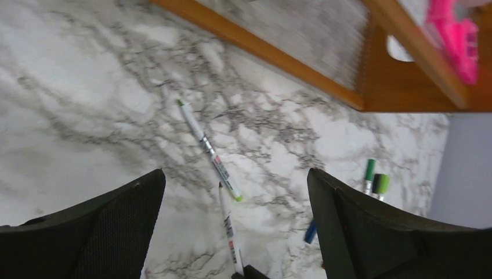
**Question:** After mirroring the image top-to-bottom, on which side of the gripper, right or left, would the green cap @ (x=371, y=162) sit?
**Answer:** right

**Question:** Which way should the camera turn, right or left, for the green cap @ (x=371, y=162) to leave the frame before whatever is at the centre of the current view does?
**Answer:** left

